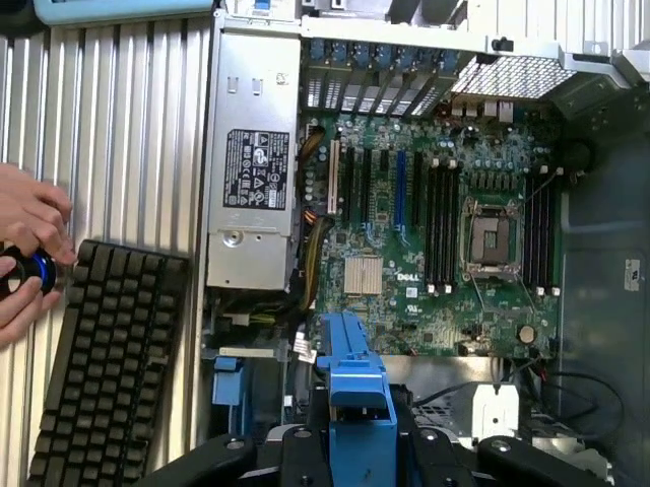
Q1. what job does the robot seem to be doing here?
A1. It looks like it's working on the inside of an open desktop computer, maybe assembling or disassembling it.

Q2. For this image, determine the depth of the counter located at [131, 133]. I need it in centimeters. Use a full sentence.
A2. The counter located at [131, 133] appears at a camera distance of 48.6 centimeters.

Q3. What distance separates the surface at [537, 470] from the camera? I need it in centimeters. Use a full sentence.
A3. The surface at [537, 470] has a depth from the camera of 8.5 centimeters.

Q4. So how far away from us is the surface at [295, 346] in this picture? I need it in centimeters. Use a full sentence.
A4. The surface at [295, 346] sits 41.1 centimeters from the camera.

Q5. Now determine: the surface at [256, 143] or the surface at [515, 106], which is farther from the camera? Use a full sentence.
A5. Of the surface at [256, 143] and the surface at [515, 106], the camera is farther from the surface at [515, 106].

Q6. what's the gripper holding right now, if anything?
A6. nothing that I can see

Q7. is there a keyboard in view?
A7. Yes, there's a black keyboard on the left.

